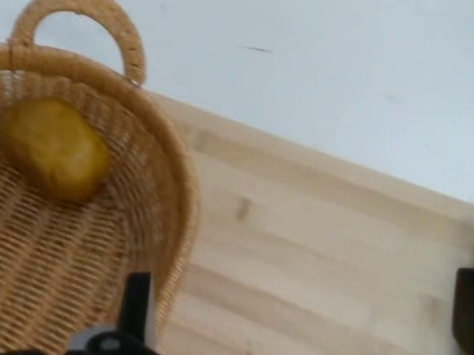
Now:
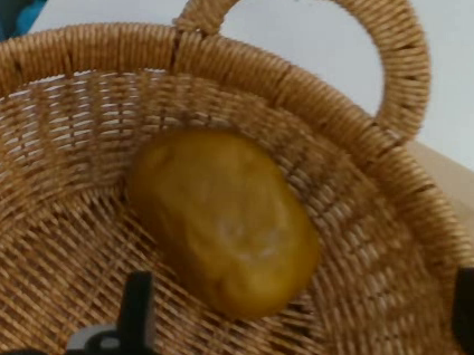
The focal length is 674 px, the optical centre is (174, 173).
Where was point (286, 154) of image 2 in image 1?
[90, 111]
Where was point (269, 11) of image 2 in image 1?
[84, 39]
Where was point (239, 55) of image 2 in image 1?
[47, 53]
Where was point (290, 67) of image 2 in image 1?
[75, 55]
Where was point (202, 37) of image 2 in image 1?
[25, 46]
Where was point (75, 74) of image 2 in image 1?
out of view
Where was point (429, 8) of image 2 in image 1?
[185, 24]
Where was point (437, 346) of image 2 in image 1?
[172, 187]
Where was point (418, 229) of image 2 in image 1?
[155, 129]
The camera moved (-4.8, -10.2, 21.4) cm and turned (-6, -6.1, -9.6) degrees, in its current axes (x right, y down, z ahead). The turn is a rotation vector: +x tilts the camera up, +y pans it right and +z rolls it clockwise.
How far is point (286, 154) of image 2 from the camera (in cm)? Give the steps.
Match in image 1: (90, 111)
Lens distortion: small
Without the rotation = (90, 111) rotated by (6, 6.1, 9.6) degrees = (179, 32)
Disparity in y = 32 − 154 = -122 px
Pixels from centre = 32 − 173 = -141 px
Depth = (focal length × move down − pixels from centre × move ahead) / disparity = (674 × (-10.2) − (-141) × 21.4) / (-122) = (-6874.8 − (-3017.4)) / (-122) = -3857.4 / (-122) = 31.6 cm
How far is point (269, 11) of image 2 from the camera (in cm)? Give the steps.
Match in image 1: (84, 39)
Lens distortion: small
Without the rotation = (84, 39) rotated by (6, 6.1, 9.6) degrees = (185, -42)
Disparity in x = 185 − 269 = -84 px
Pixels from centre = 185 − 174 = 11 px
Depth = (focal length × move right − pixels from centre × move ahead) / disparity = (674 × (-4.8) − 11 × 21.4) / (-84) = (-3235.2 − 235.4) / (-84) = -3470.6 / (-84) = 41.3 cm
